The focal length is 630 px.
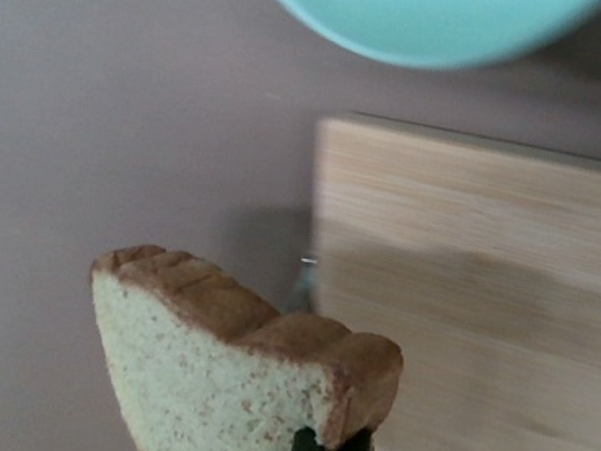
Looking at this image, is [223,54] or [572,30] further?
[223,54]

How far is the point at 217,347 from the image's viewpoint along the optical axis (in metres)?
0.17

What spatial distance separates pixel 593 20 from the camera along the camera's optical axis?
19.3 cm

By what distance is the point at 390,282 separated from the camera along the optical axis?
0.26 m

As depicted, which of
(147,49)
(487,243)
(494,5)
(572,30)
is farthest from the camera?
(147,49)

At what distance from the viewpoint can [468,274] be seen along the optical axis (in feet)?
0.77

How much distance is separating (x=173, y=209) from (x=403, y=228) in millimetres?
131

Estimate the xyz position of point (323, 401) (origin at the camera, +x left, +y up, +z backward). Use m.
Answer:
(-0.006, -0.042, -0.150)

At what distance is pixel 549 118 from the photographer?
0.21 metres

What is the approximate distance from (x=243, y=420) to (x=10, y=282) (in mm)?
306

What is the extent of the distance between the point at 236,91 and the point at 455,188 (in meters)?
0.11

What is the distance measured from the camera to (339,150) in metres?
0.25

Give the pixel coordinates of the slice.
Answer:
(233, 375)

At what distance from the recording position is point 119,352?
209 mm

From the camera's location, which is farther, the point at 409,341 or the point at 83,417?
the point at 83,417

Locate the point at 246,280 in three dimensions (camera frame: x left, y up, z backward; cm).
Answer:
(2.6, -2.7, -31.5)

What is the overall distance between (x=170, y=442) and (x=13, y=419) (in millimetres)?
341

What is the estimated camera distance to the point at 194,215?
0.32 metres
